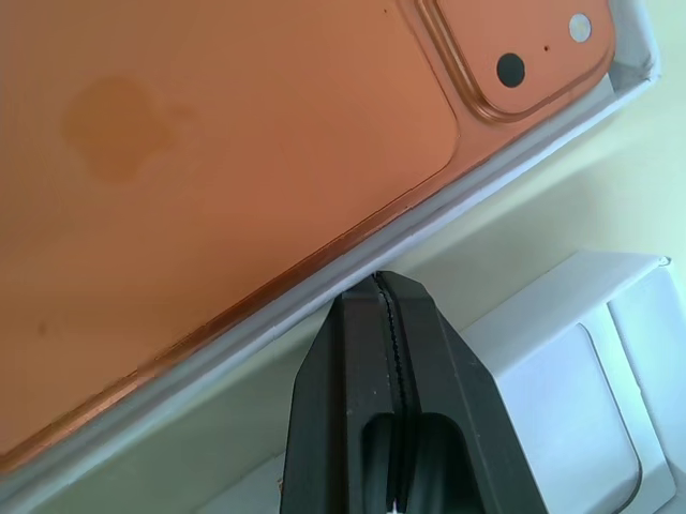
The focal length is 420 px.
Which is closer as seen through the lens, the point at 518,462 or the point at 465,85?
the point at 518,462

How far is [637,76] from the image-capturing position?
0.096 meters

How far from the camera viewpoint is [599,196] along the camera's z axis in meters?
0.118

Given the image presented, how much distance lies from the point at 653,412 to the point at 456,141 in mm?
97

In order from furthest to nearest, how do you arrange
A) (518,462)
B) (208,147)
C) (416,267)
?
1. (416,267)
2. (208,147)
3. (518,462)

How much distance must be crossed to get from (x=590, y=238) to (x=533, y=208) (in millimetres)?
21

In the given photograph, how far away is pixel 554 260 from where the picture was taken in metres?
0.116

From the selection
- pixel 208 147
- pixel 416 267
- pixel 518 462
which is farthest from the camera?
pixel 416 267

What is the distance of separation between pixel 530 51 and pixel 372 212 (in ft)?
0.154

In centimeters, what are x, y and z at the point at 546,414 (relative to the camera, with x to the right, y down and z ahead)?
(5.3, 4.0, 10.6)

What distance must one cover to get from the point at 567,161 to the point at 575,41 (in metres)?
0.035

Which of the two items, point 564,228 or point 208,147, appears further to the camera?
point 564,228

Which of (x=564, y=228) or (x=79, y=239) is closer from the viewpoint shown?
(x=79, y=239)

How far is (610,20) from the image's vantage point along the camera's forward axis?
0.089 m

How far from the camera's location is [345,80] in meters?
0.080

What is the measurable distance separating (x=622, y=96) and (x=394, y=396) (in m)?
0.089

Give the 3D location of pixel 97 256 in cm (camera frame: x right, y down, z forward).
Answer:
(-4.2, 0.0, 7.4)

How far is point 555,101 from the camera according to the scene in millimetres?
91

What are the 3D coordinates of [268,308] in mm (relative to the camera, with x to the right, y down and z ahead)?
(-13, 10, 83)

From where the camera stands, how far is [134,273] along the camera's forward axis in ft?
0.247

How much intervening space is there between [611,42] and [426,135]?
0.047 m

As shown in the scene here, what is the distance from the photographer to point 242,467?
10.0 cm

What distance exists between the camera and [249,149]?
0.255 feet
